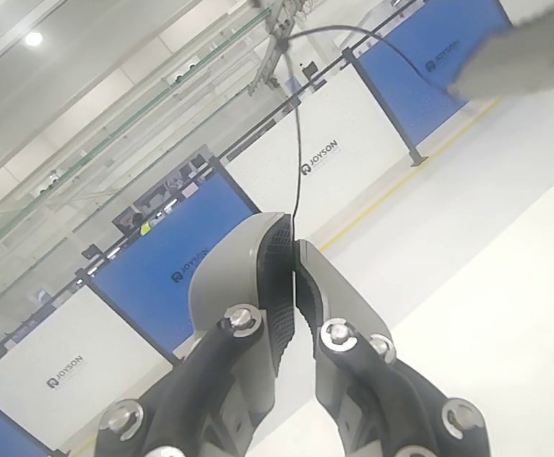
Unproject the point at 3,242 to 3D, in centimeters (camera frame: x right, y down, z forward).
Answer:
(-383.7, 20.1, 490.5)

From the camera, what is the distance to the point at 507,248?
0.498 metres

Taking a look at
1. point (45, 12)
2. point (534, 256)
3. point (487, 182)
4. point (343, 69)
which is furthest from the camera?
point (45, 12)

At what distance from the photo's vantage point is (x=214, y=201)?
302.8 cm

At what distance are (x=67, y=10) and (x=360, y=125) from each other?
12.095ft

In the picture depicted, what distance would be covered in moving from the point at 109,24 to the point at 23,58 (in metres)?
1.108

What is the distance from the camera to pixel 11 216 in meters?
4.988

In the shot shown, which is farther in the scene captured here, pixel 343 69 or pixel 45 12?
pixel 45 12

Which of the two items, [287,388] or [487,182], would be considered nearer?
[287,388]

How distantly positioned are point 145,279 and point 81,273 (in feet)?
1.700

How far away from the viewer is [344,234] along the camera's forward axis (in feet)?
9.974

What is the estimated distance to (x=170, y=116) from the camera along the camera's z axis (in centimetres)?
533.4

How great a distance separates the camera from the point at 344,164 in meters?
3.170

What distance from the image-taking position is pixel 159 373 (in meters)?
3.248

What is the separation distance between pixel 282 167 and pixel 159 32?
3.114 metres

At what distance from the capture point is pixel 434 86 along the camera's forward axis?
3.086 metres

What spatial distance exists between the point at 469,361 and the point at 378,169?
3.004 metres

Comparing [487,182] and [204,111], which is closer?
[487,182]

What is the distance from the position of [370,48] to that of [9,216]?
5.191m

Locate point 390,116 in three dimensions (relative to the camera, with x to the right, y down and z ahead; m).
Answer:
(1.027, -1.013, 3.116)

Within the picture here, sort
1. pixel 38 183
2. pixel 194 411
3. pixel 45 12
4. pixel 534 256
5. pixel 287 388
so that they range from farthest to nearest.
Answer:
pixel 38 183
pixel 45 12
pixel 287 388
pixel 534 256
pixel 194 411

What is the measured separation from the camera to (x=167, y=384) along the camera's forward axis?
7.8cm

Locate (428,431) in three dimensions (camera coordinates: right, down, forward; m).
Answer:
(0.030, 0.040, 0.063)
